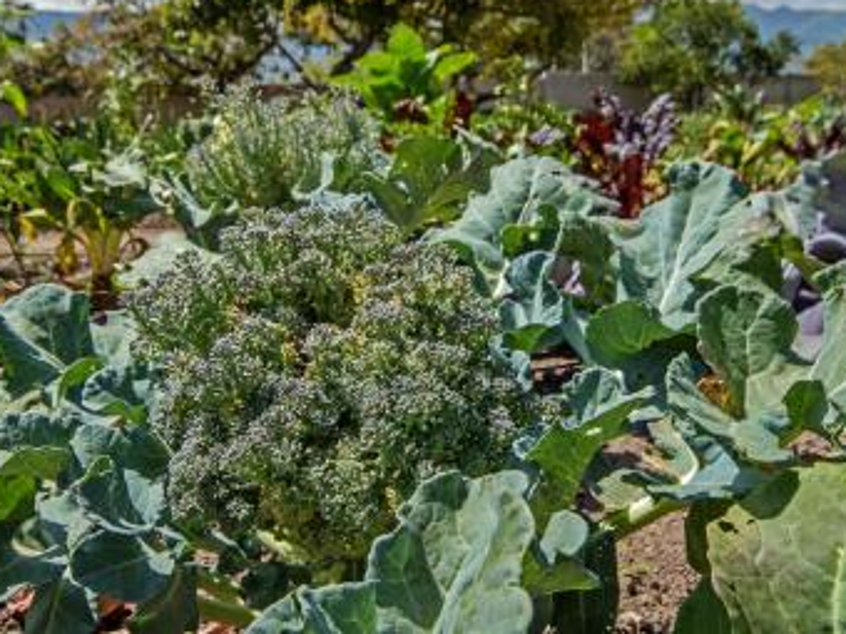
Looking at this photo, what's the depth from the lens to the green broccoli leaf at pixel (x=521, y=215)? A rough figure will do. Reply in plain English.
The estimated depth of the green broccoli leaf at pixel (x=521, y=215) from the camera is 40 inches.
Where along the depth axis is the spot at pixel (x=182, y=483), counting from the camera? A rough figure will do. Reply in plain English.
Along the camera's viewing axis, the spot at pixel (x=182, y=483) is 35 inches out.
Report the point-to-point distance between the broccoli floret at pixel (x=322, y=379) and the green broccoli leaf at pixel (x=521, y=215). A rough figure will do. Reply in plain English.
Between the broccoli floret at pixel (x=322, y=379) and the green broccoli leaf at pixel (x=521, y=215), the distance is 8 inches.
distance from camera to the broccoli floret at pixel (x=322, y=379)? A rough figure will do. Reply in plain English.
The distance from the camera to the broccoli floret at pixel (x=322, y=379) comes out to 36 inches.
